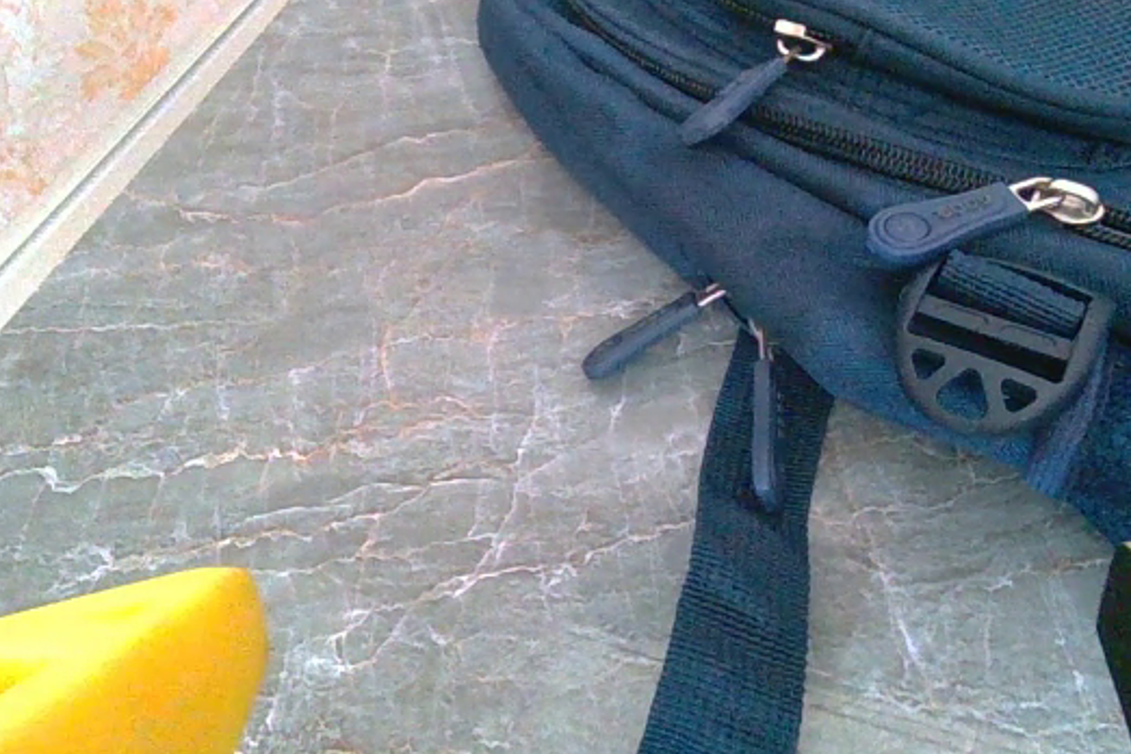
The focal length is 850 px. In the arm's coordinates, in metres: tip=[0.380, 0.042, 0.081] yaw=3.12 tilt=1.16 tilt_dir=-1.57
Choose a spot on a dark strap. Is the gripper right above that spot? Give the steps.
Dark strap: at (735, 620)
Spot straight below the gripper: (707, 737)
Offset right in the image: about 0.006 m
Offset up in the image: about 0.019 m
Image right, in the arm's axes = (cos(yaw), sin(yaw)) = (cos(3.12), sin(3.12)) = (-1.000, 0.022)
Image up, in the arm's axes = (-sin(yaw), cos(yaw)) = (-0.022, -1.000)
Move = offset right * image right + offset up * image up = 0.006 * (-1.000, 0.022) + 0.019 * (-0.022, -1.000) = (-0.006, -0.019) m
Goal = tip + move = (0.380, 0.042) + (-0.006, -0.019) = (0.374, 0.023) m
Distance to move = sqrt((-0.006)^2 + (-0.019)^2) = 0.01992 m
Lined up (within 0.02 m)? 0.01992 < 0.02, so yes
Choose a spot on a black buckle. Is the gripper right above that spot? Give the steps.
Black buckle: at (1002, 352)
Spot straight below the gripper: (707, 737)
Offset right in the image: about 0.054 m
Offset up in the image: about 0.051 m
Image right, in the arm's axes = (cos(yaw), sin(yaw)) = (cos(3.12), sin(3.12)) = (-1.000, 0.022)
Image up, in the arm's axes = (-sin(yaw), cos(yaw)) = (-0.022, -1.000)
Move = offset right * image right + offset up * image up = 0.054 * (-1.000, 0.022) + 0.051 * (-0.022, -1.000) = (-0.055, -0.050) m
Goal = tip + move = (0.380, 0.042) + (-0.055, -0.050) = (0.325, -0.008) m
Distance to move = sqrt((-0.055)^2 + (-0.050)^2) = 0.074 m
Lined up (within 0.02 m)? 0.074 >= 0.02, so no
